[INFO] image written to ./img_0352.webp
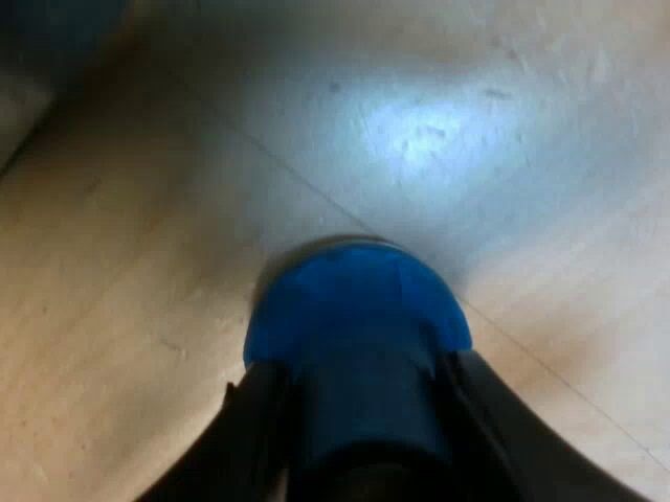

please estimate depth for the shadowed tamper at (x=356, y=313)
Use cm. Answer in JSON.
{"value_cm": 12.4}
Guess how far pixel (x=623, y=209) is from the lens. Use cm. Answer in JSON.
{"value_cm": 15.1}
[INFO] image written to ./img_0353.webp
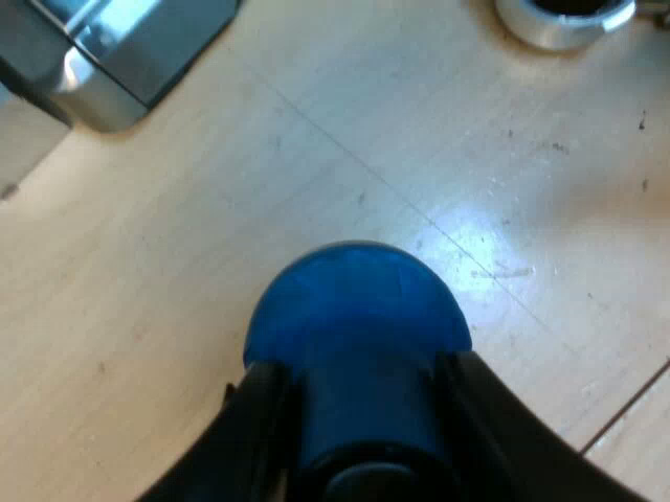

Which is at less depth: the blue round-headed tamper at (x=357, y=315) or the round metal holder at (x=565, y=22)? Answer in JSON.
{"value": "blue round-headed tamper"}
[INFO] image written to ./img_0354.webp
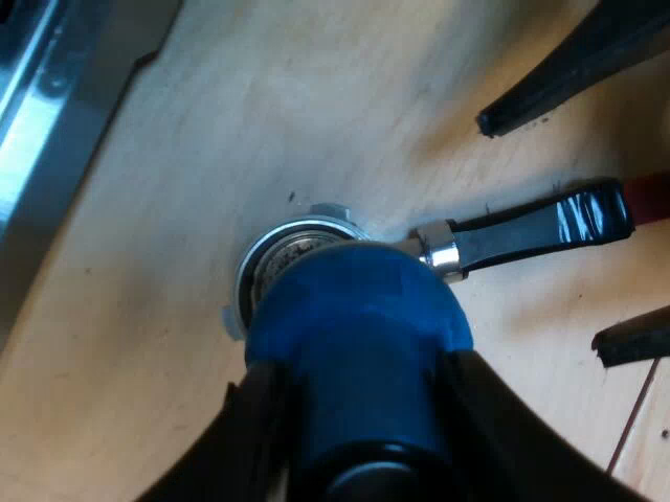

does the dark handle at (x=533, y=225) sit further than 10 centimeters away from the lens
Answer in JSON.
{"value": true}
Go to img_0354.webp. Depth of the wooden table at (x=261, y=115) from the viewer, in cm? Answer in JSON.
{"value_cm": 27.0}
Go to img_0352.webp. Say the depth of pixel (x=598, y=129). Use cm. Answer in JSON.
{"value_cm": 14.5}
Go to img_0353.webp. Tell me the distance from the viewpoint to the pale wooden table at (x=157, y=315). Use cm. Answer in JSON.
{"value_cm": 28.7}
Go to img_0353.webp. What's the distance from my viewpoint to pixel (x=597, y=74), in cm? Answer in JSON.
{"value_cm": 28.9}
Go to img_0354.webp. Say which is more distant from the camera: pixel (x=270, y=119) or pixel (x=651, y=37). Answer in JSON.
{"value": "pixel (x=270, y=119)"}
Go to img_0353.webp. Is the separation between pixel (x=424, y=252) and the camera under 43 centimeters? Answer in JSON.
{"value": true}
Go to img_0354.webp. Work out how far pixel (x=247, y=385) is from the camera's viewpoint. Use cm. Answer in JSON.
{"value_cm": 10.4}
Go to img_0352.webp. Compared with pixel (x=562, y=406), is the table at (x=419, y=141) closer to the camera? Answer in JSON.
{"value": true}
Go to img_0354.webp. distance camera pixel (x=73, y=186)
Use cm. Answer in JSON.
{"value_cm": 23.6}
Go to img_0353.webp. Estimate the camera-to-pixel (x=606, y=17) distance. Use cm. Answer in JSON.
{"value_cm": 24.9}
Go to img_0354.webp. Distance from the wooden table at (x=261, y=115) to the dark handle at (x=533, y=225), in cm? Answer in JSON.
{"value_cm": 12.1}
